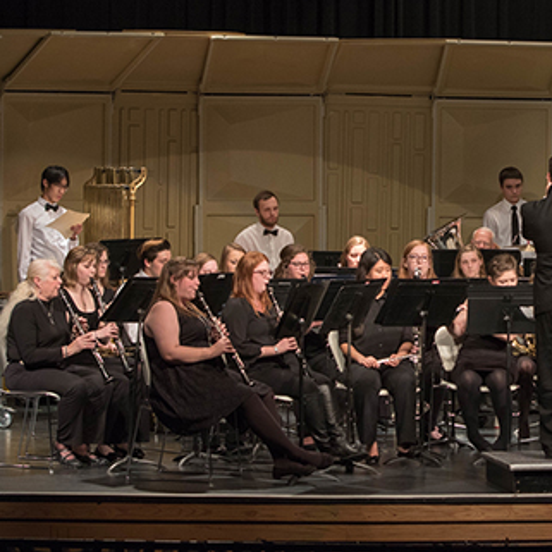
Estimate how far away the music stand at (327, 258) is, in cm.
1650.0
